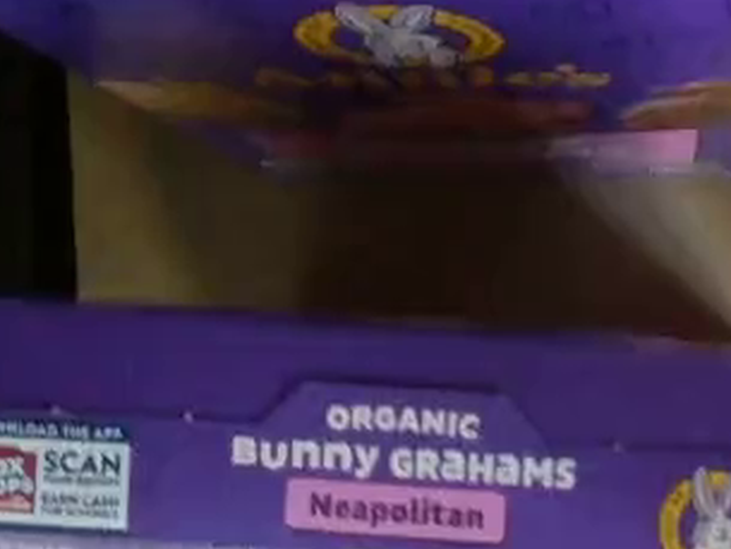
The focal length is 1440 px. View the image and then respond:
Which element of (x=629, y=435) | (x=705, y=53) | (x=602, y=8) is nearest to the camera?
(x=629, y=435)

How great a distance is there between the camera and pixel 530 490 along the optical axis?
0.656 feet

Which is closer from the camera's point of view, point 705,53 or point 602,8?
point 602,8

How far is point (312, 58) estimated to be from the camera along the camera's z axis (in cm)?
25.8

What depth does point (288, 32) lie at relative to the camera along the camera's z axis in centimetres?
24.3

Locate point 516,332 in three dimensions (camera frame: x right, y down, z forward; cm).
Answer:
(2.2, 0.8, 20.9)

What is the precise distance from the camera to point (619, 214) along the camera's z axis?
1.320 feet

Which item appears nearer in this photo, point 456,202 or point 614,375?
point 614,375

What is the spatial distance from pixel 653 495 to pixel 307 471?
49 millimetres

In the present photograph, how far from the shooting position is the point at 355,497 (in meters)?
0.205

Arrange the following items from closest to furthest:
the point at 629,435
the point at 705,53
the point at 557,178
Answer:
the point at 629,435, the point at 705,53, the point at 557,178

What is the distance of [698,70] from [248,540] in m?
0.118

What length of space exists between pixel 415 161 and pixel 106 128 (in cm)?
10.9

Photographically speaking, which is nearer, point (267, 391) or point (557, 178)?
point (267, 391)

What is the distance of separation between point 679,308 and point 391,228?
8.5cm

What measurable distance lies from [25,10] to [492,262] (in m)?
0.194

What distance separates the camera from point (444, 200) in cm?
41.2

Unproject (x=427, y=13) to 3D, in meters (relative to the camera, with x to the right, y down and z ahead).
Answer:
(0.010, -0.040, 0.228)

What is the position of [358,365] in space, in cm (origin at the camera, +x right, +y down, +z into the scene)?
(-0.1, 1.3, 20.6)

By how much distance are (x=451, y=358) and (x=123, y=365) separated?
0.156 ft

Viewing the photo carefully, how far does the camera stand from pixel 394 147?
33.6 cm

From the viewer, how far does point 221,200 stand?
0.425 metres

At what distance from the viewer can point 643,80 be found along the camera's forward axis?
26.5cm
